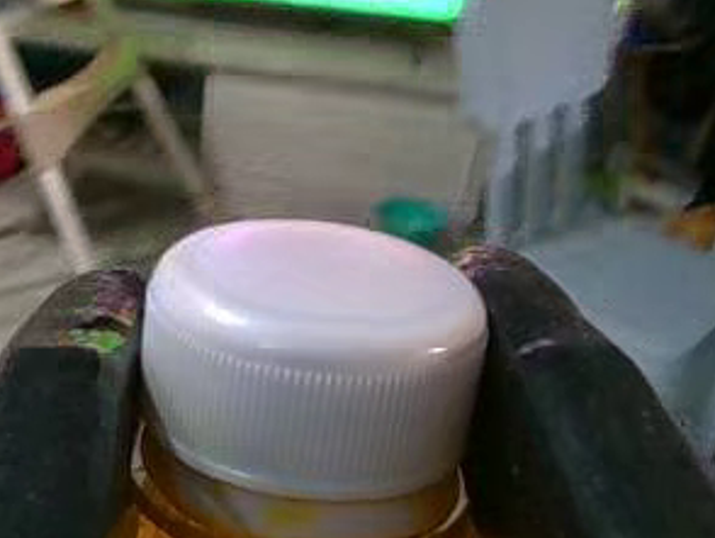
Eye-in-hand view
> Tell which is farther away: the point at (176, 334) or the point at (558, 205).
The point at (558, 205)
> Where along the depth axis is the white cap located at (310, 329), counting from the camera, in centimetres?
About 7.4 cm
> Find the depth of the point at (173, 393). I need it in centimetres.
About 7.6 cm
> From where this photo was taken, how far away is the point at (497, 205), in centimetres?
About 120.4 cm
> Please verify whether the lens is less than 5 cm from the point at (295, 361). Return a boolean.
False
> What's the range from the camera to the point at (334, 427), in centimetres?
About 7.3 cm
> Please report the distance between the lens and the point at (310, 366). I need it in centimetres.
About 7.2 cm
